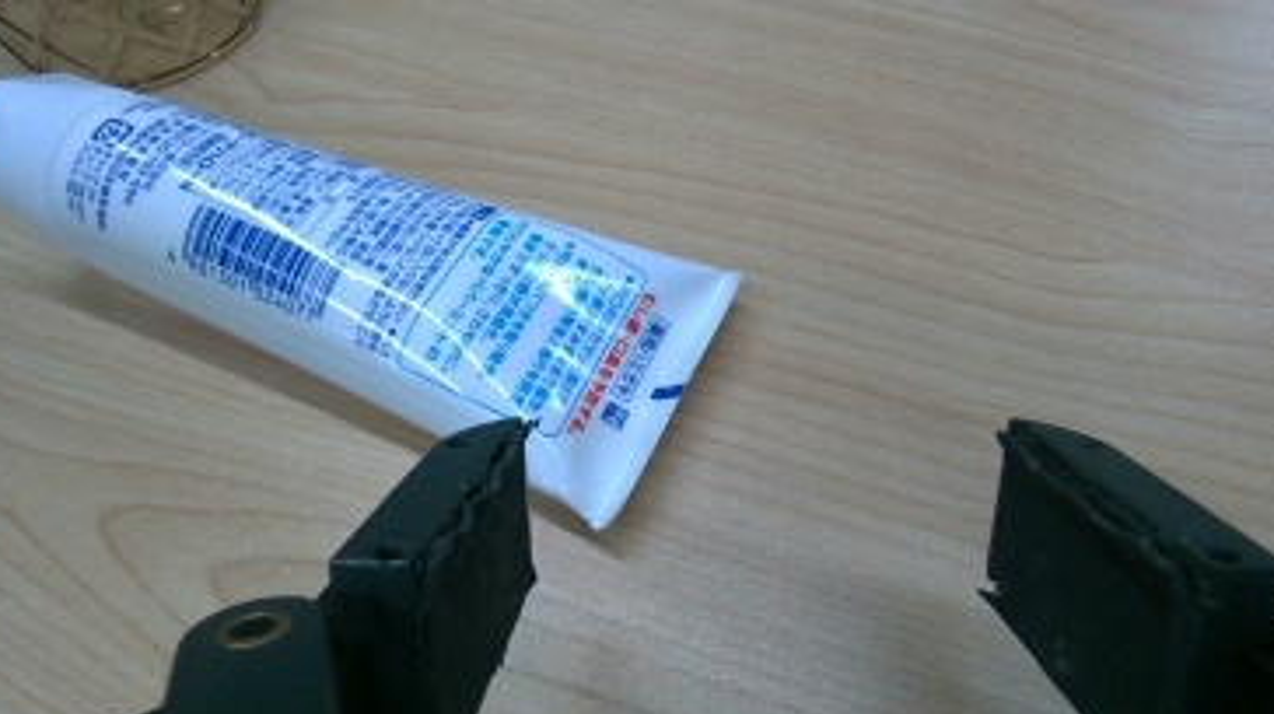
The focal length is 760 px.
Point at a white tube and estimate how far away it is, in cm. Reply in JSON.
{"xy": [467, 309], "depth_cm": 13.8}
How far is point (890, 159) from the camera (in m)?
0.186
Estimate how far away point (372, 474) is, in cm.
14.7
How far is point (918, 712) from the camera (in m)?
0.119
